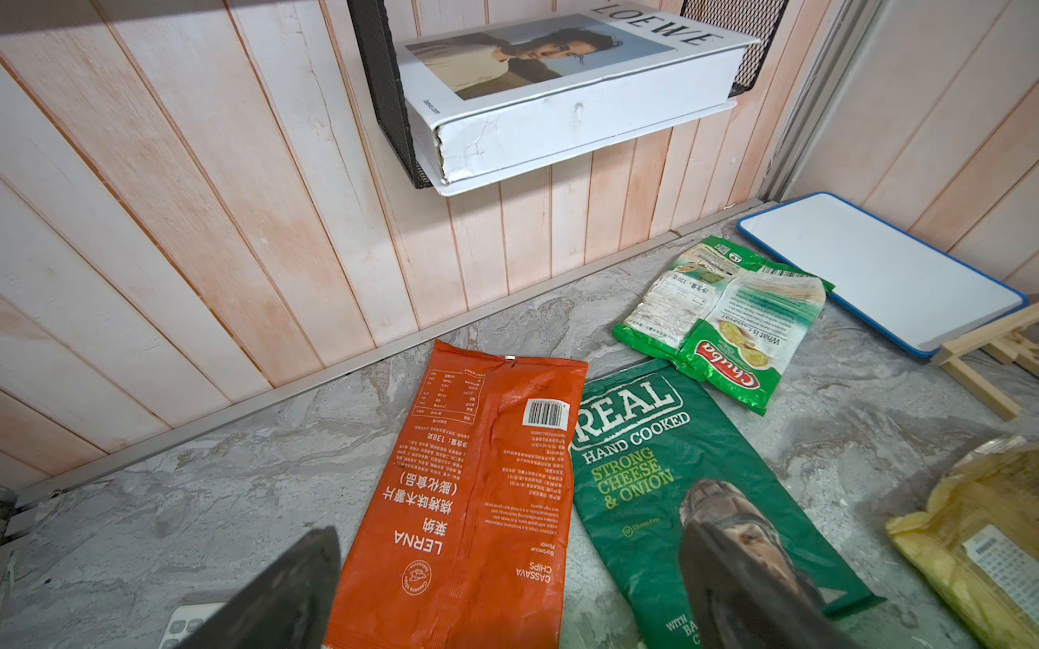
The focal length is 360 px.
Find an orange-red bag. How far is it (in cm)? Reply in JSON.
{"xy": [456, 562], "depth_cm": 32.0}
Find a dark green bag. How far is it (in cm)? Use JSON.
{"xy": [665, 463], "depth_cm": 36.1}
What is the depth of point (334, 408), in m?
0.423
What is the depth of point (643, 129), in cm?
27.5
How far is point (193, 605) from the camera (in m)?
0.304
